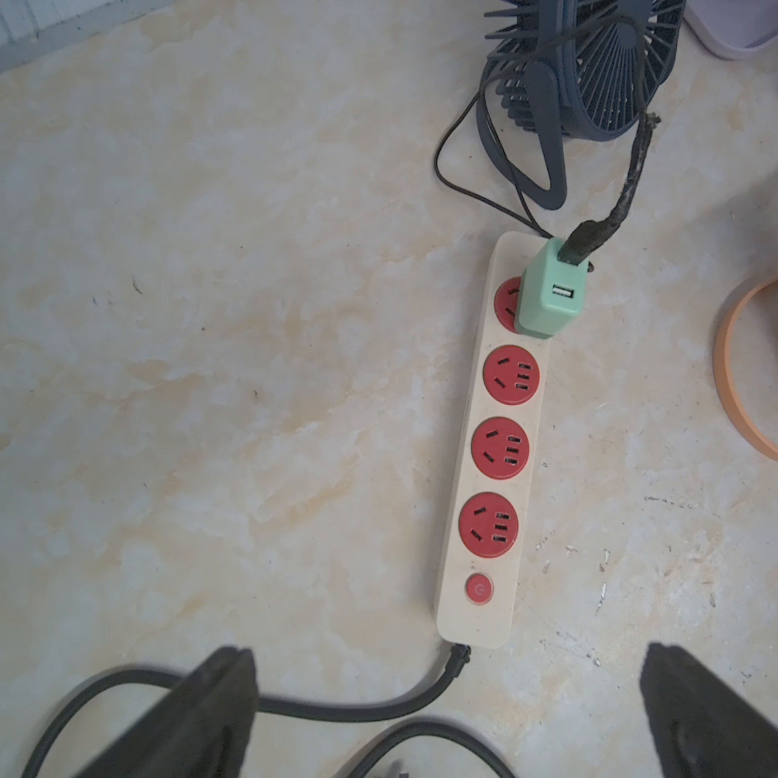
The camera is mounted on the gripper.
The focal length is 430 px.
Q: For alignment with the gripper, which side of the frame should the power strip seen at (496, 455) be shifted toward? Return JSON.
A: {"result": "left"}
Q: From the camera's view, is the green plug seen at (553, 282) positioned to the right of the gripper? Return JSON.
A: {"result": true}
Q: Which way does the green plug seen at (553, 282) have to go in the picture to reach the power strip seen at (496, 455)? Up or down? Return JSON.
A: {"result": "down"}
